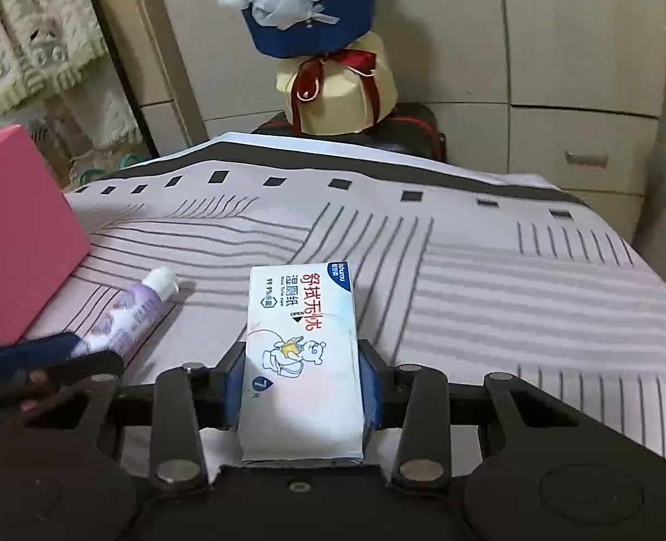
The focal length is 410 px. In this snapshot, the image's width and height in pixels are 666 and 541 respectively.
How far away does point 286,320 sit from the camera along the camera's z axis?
0.476 feet

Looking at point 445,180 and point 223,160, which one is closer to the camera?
point 445,180

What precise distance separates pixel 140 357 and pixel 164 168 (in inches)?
10.36

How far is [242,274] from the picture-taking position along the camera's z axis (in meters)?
0.23

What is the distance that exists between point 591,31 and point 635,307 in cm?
68.3

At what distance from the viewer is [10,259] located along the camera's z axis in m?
0.21

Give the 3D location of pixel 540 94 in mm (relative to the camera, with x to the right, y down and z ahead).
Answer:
(415, -338, 685)

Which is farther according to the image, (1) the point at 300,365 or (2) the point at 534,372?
(2) the point at 534,372

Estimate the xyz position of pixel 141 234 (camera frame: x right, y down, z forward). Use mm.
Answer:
(-144, -27, 289)

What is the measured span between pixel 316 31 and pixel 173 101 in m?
0.72

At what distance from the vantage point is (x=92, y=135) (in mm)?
1059

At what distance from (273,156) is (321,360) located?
0.866 feet

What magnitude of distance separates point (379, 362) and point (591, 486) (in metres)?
0.08

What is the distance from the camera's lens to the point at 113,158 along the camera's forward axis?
1.06 m

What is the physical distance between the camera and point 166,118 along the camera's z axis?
1110 millimetres

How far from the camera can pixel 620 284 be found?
188 millimetres

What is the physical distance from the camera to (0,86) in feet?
2.20

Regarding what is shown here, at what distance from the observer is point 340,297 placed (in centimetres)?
15.1

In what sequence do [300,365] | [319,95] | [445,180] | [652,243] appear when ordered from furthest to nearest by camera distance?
[652,243] → [319,95] → [445,180] → [300,365]

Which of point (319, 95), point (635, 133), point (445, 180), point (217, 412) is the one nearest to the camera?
point (217, 412)

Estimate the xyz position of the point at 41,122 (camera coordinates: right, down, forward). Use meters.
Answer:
(-1.081, -0.553, 1.194)

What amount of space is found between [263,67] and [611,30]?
2.400 feet

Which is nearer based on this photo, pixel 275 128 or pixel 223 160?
pixel 223 160
